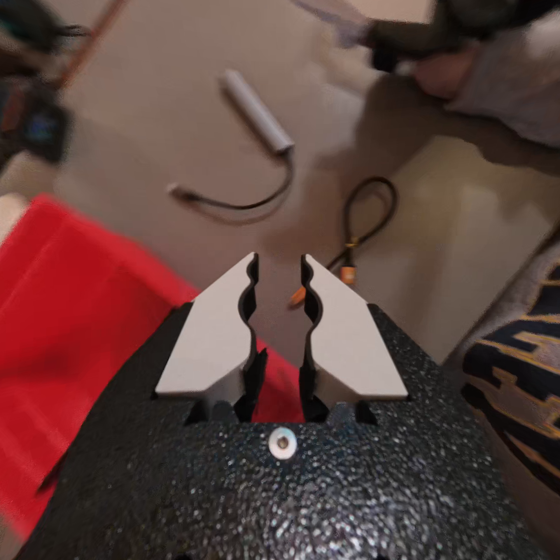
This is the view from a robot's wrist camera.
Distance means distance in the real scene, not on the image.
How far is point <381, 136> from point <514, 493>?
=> around 34.1 cm
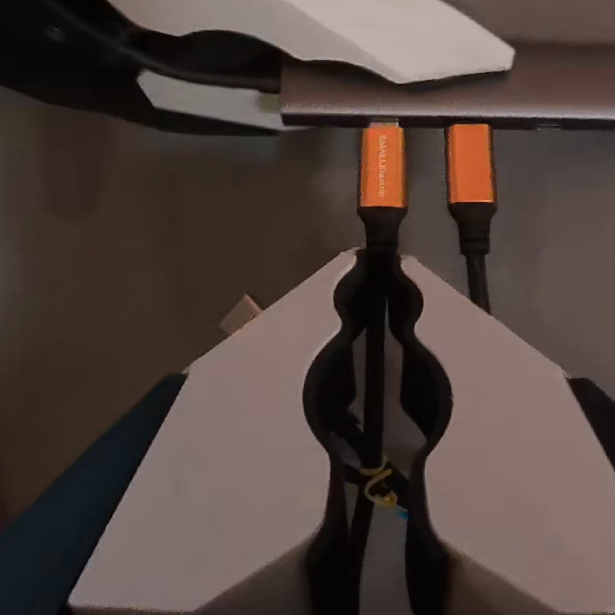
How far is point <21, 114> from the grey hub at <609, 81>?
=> around 22.9 cm
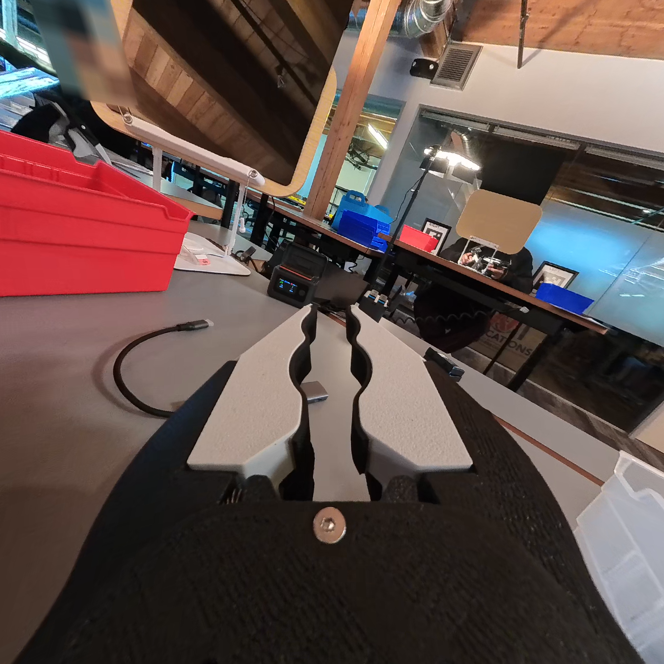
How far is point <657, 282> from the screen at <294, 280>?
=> around 393.1 cm
